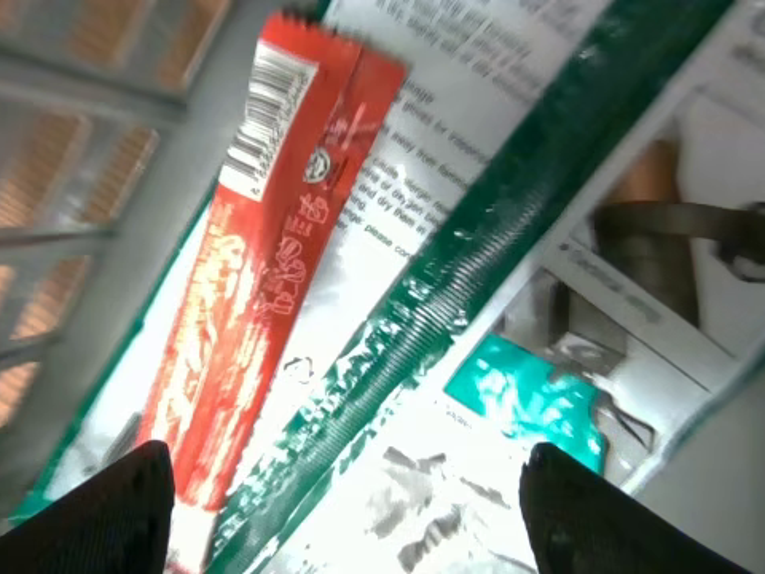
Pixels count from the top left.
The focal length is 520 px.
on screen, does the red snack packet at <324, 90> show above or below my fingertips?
above
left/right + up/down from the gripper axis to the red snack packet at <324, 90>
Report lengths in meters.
left by 0.003 m, up by 0.061 m
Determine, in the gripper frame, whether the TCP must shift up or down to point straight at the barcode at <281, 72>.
up
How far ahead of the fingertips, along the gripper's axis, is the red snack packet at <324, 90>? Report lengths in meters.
0.049 m
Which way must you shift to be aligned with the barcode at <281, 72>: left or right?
left
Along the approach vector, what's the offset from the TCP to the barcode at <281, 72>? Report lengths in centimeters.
5.2 cm
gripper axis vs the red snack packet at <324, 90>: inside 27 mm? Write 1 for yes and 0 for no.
0
